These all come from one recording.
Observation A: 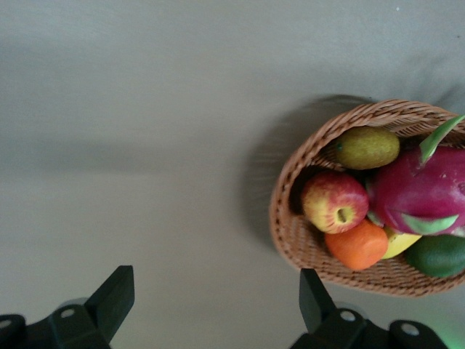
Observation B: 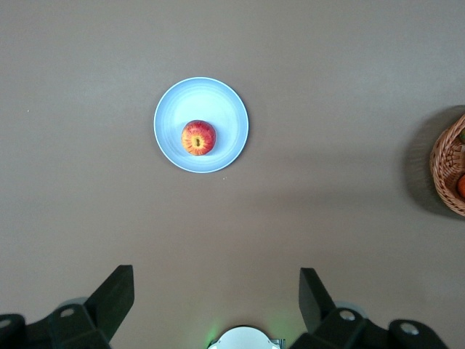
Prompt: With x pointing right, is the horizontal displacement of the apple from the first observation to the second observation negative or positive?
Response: negative

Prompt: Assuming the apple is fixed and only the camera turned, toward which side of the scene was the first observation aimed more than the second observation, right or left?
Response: left

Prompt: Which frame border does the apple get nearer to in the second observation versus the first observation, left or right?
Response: left

